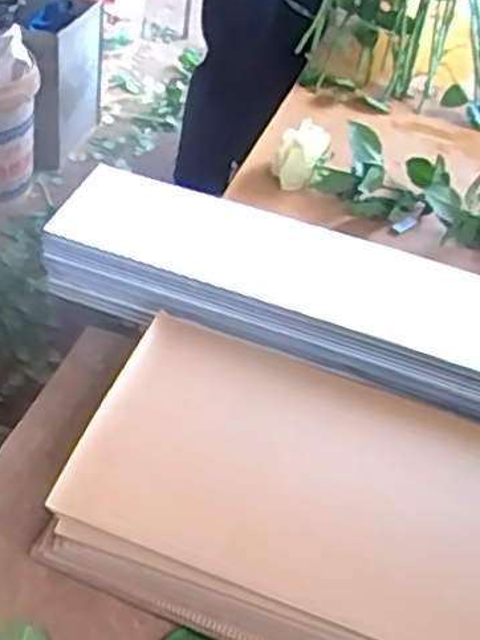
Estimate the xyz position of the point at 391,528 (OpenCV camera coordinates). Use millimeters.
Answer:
(101, 140, 576)

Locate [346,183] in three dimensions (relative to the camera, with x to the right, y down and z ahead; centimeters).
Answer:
(12.1, -15.6, 94.2)

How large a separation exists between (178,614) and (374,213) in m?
0.53

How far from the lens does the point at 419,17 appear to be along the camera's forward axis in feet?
3.88

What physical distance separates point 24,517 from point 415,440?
29.3 cm

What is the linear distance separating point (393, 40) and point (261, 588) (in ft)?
2.88

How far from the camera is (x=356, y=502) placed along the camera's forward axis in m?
0.59

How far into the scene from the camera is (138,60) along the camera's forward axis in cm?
249.9

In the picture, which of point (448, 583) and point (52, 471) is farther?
point (52, 471)

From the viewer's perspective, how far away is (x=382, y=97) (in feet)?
3.81

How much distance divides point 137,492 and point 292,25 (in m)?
0.88

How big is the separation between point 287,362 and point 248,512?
0.531 feet

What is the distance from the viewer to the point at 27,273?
1804 millimetres

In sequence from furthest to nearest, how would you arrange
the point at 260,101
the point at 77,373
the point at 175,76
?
the point at 175,76 > the point at 260,101 > the point at 77,373

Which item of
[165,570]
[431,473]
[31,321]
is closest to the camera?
[165,570]

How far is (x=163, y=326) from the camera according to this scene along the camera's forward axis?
67.9 centimetres

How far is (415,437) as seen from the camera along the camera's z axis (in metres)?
0.63

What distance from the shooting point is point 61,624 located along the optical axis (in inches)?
21.27

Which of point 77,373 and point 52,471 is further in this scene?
point 77,373

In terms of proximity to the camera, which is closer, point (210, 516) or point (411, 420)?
point (210, 516)

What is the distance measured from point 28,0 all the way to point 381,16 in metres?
1.13

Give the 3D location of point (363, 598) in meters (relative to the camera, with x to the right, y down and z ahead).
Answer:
(0.076, 0.173, 0.534)

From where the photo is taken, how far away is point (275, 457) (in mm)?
603
